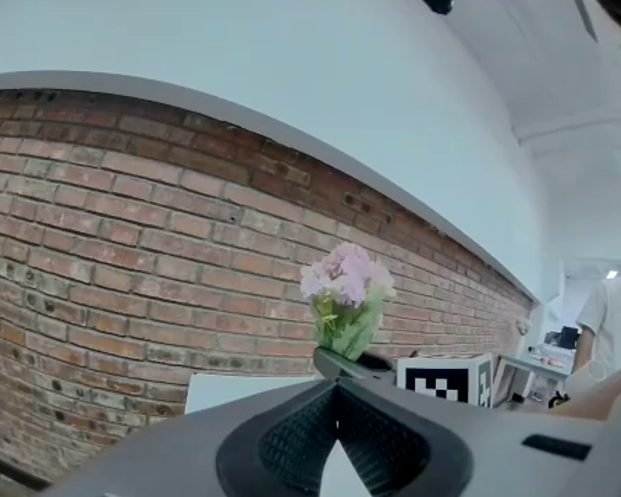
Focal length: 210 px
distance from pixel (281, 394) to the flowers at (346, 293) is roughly 15.4 centimetres
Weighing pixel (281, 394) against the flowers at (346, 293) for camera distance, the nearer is pixel (281, 394).
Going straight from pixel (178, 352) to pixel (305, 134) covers 65.9 centimetres.
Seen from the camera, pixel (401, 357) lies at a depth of 79.3 centimetres.
